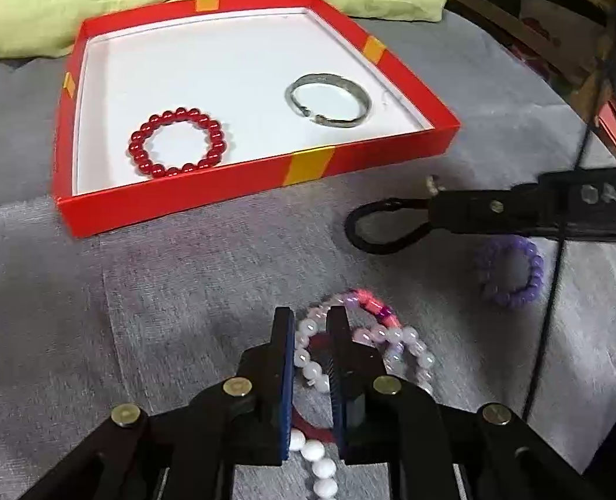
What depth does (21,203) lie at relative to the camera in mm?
170

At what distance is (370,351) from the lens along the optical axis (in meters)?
0.10

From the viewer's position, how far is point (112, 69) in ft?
0.81

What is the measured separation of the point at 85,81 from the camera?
0.24 m

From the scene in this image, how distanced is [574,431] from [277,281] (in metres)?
0.20

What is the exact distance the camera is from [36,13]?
211mm

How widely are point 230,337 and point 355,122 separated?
0.569 ft

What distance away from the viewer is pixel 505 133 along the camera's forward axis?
306 mm

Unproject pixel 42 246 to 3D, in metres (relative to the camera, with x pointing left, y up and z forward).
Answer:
(0.147, -0.001, 0.159)

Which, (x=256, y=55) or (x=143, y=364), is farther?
(x=256, y=55)

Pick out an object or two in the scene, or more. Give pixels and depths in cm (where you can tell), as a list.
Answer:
- red box (247,182): 18.8 cm
- white pearl bracelet (318,474)
- pale pink bead bracelet (398,342)
- silver bangle (329,99)
- purple bead bracelet (508,271)
- red bead bracelet (176,144)

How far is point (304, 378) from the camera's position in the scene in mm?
152

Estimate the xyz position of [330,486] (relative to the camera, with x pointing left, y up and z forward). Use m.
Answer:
(-0.009, -0.098, 0.124)

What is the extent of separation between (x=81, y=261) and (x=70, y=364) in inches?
2.19

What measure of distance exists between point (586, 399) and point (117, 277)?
28.9 centimetres

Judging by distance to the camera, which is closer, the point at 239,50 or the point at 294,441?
the point at 294,441

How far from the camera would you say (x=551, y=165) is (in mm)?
295
